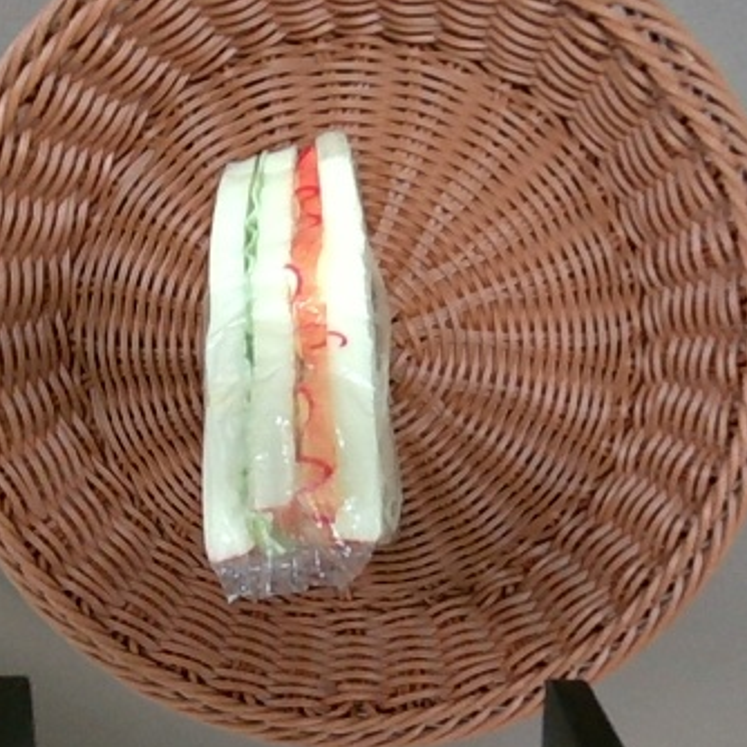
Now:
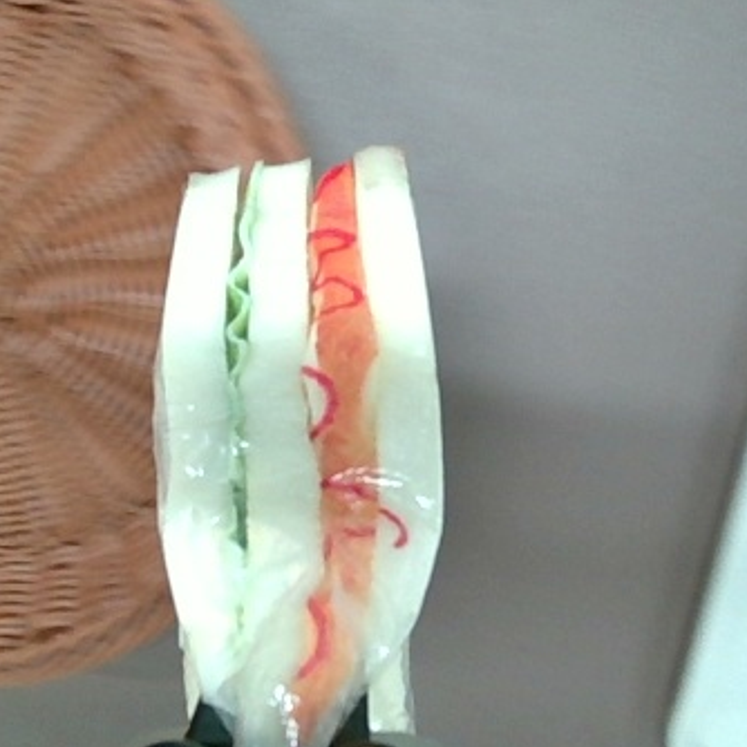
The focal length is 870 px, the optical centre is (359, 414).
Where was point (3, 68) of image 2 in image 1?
[464, 134]
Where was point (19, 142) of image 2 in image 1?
[454, 209]
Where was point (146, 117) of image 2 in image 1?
[593, 222]
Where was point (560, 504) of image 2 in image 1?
out of view
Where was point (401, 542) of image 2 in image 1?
moved
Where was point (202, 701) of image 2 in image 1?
on the gripper
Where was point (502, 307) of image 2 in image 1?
out of view
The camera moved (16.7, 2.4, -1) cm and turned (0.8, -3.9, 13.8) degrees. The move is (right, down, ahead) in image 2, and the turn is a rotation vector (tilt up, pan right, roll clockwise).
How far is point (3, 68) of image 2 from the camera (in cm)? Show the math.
Match in image 1: (464, 134)
Lens distortion: small
Without the rotation = (464, 134) rotated by (-0.8, 3.9, -13.8) degrees = (454, 121)
Parallax in x = 454 - 3 = 451 px
Pixels from centre = 454 - 359 = 95 px
Depth = (focal length * move right - pixels from centre * move ahead) / parallax = (870 * 16.7 - 95 * (-1)) / 451 = (14529 - (-95)) / 451 = 14624 / 451 = 32.4 cm
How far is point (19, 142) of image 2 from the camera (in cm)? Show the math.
Match in image 1: (454, 209)
Lens distortion: small
Without the rotation = (454, 209) rotated by (-0.8, 3.9, -13.8) degrees = (463, 196)
Parallax in x = 463 - 19 = 444 px
Pixels from centre = 463 - 359 = 104 px
Depth = (focal length * move right - pixels from centre * move ahead) / parallax = (870 * 16.7 - 104 * (-1)) / 444 = (14529 - (-104)) / 444 = 14633 / 444 = 33.0 cm
